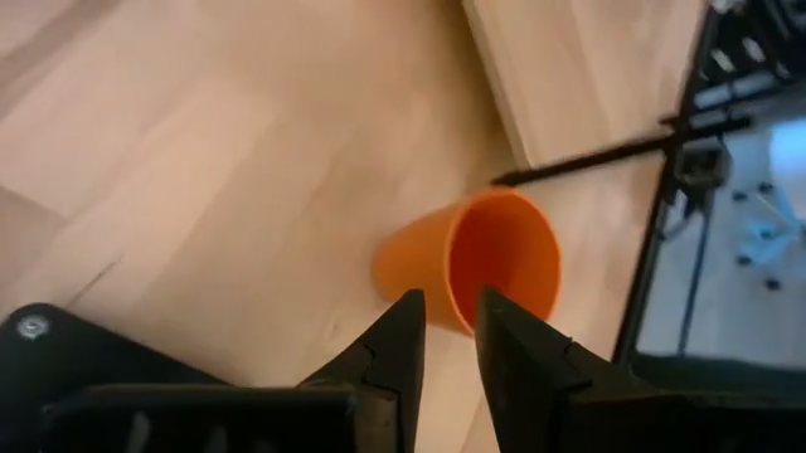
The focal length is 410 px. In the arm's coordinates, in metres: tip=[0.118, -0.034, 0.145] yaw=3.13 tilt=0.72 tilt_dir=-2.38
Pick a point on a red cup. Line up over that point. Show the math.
Red cup: pixel (485, 257)
Spot straight below the gripper: (291, 292)
Error right in the image: about 0.094 m
Error up in the image: about 0.019 m
Image right, in the arm's axes = (cos(yaw), sin(yaw)) = (cos(3.13), sin(3.13)) = (-1.000, 0.012)
Image up, in the arm's axes = (-sin(yaw), cos(yaw)) = (-0.012, -1.000)
Move = error right * image right + error up * image up = 0.094 * (-1.000, 0.012) + 0.019 * (-0.012, -1.000) = (-0.094, -0.018) m
New position = tip + move = (0.118, -0.034) + (-0.094, -0.018) = (0.024, -0.052) m
Length of the move = sqrt((-0.094)^2 + (-0.018)^2) = 0.096 m
Lined up already (within 0.02 m)? 0.096 >= 0.02, so no
